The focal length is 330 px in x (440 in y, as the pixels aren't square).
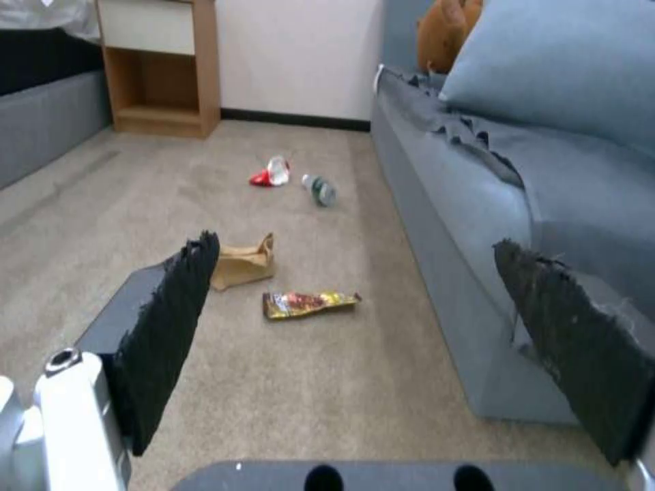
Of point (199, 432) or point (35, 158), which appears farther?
point (35, 158)

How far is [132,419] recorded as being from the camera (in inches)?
2.74

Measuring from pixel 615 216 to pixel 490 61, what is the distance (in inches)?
16.53

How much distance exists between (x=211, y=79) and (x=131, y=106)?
15.23 inches

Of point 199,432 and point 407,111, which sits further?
point 407,111

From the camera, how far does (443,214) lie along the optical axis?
0.615 metres

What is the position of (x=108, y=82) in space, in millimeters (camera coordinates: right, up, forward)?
(-942, 528, 1415)

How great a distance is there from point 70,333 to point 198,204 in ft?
1.632

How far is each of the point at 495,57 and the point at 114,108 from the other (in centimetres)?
151.1

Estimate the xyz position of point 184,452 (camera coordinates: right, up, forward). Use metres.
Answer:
(-0.214, -0.231, 0.492)

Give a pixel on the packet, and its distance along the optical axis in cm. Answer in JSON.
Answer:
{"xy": [309, 303], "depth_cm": 74.6}

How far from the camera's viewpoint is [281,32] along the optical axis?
1693 mm

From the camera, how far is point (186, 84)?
1.686m

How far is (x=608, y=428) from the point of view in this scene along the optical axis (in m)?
0.076

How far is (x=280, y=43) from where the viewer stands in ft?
5.609

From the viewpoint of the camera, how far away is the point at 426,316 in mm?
770

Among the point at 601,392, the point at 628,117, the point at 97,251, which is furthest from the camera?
the point at 97,251

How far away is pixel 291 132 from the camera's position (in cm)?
172.1
